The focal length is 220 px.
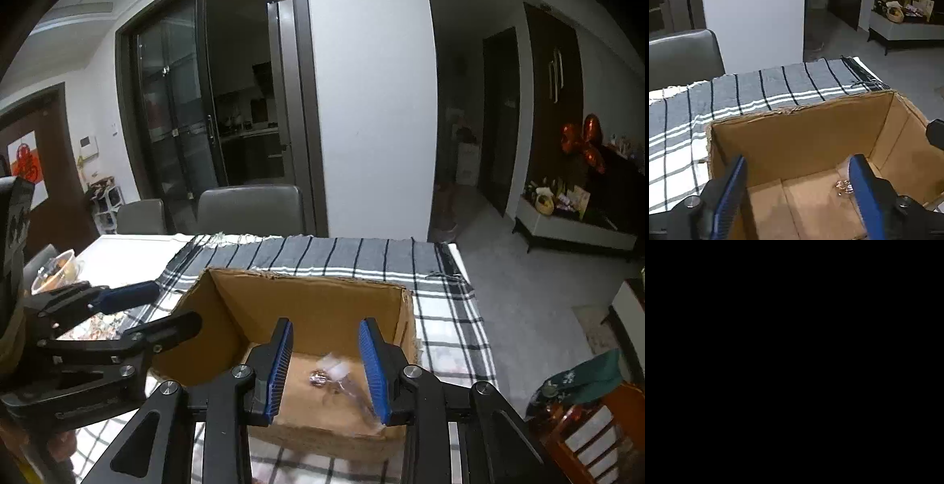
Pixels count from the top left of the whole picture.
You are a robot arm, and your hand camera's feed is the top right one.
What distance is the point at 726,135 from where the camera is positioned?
0.761ft

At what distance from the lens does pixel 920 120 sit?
0.768ft

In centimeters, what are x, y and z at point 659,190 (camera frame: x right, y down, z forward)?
(-22.9, 12.2, 31.3)

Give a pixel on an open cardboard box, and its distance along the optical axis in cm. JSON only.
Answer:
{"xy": [801, 138], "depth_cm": 27.1}

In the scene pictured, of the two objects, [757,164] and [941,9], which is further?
[941,9]

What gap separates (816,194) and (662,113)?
1.236ft

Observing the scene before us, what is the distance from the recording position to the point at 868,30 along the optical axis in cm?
239.5

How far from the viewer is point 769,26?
1247 millimetres

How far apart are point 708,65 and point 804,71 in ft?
0.845

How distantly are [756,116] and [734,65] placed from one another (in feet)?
4.042

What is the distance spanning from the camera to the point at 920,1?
1993mm

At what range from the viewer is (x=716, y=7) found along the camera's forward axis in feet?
3.490

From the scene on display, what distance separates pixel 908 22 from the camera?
76.10 inches

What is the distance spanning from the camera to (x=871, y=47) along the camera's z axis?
7.509 ft

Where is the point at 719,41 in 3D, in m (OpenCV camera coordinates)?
(-0.458, -0.459, 1.215)

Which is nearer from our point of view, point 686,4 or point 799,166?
point 799,166

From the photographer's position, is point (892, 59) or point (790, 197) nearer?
point (790, 197)

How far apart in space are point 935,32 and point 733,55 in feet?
7.477
